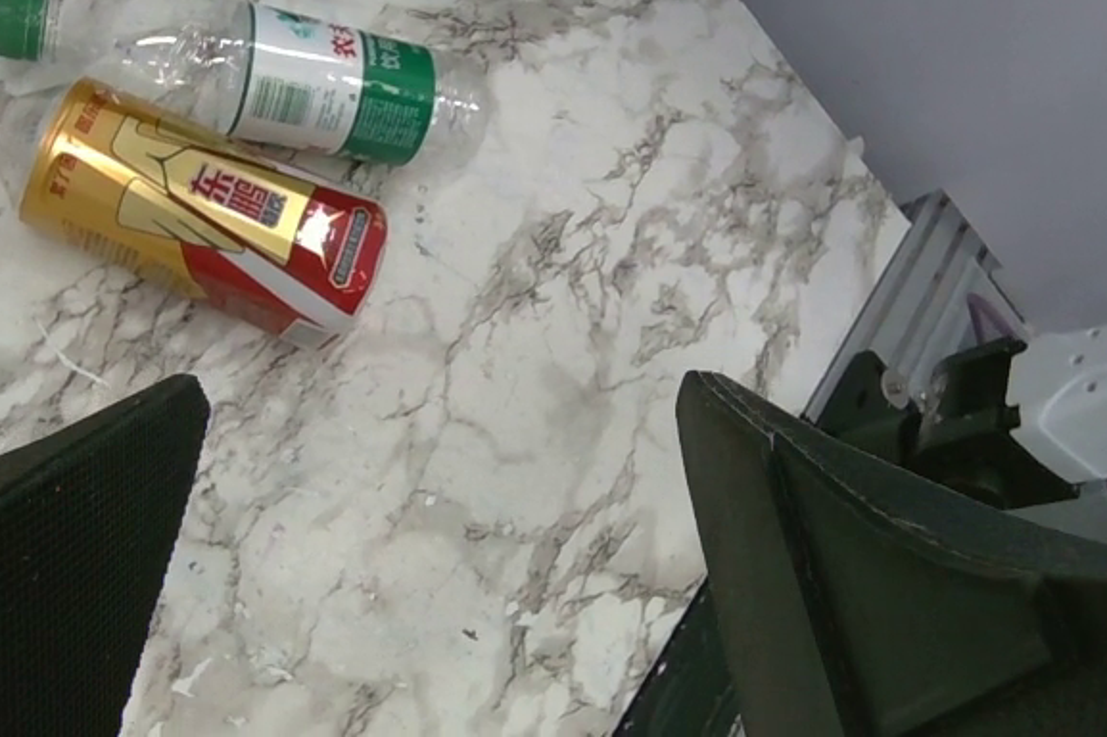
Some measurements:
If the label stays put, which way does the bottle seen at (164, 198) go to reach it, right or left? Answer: right
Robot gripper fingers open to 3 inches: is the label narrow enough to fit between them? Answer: yes
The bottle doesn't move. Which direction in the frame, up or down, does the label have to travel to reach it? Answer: down
